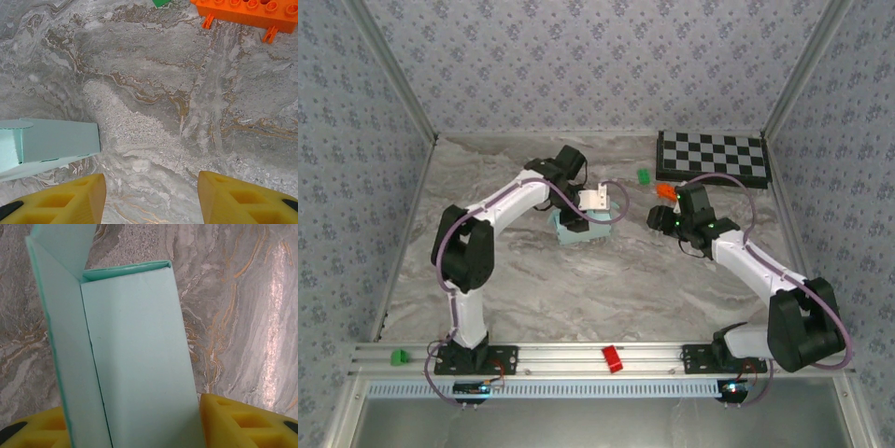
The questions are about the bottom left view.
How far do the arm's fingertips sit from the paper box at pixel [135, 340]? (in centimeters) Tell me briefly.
The paper box at pixel [135, 340] is located 4.0 cm from the end effector's fingertips.
